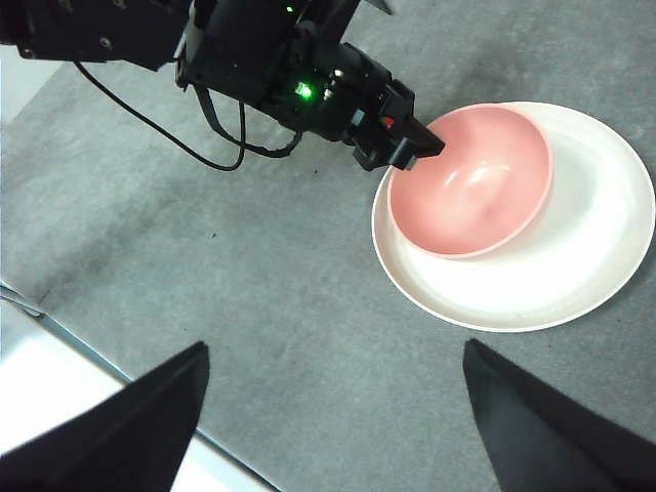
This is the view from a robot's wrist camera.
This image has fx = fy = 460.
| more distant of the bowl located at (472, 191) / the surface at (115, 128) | The surface at (115, 128) |
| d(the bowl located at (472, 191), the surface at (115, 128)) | 47.3 centimeters |
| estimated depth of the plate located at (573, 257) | 33.6 centimeters |
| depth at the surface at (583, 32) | 43.2 centimeters |
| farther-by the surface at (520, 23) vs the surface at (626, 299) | 14.8 centimeters |
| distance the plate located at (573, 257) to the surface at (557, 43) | 22.5 centimeters |
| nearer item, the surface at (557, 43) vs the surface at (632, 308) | The surface at (632, 308) |
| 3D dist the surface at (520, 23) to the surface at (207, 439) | 48.3 centimeters |
